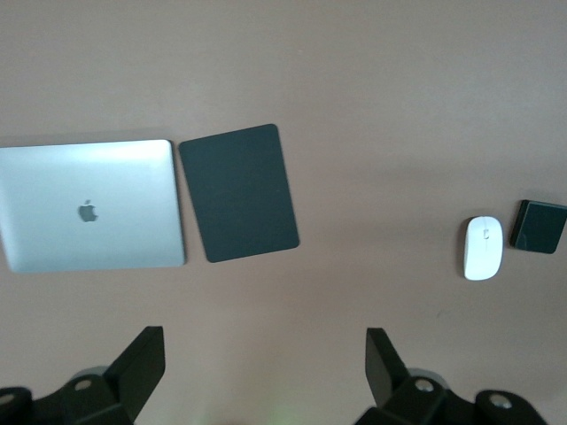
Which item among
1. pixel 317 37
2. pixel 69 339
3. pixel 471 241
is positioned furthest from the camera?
pixel 69 339

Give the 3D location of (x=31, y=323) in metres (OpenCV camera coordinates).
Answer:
(-0.463, 0.195, 0.618)

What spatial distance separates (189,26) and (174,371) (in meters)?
0.59

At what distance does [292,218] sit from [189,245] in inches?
7.21

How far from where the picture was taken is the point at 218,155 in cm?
55.3

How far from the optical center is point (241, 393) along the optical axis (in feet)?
2.14

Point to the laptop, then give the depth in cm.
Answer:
(91, 206), 56.1 cm

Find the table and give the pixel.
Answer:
[372, 88]

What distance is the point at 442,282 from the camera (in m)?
0.60

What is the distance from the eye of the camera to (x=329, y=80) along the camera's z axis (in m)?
0.53

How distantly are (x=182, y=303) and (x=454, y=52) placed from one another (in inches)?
23.89

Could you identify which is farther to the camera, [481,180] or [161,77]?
[481,180]

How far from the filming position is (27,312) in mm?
613

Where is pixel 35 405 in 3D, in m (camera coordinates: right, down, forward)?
(-0.074, 0.056, 0.101)

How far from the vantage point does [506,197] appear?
571 mm

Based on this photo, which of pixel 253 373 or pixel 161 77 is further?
pixel 253 373

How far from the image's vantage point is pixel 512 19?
1.677 ft

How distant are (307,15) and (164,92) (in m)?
0.25

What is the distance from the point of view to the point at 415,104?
0.54m
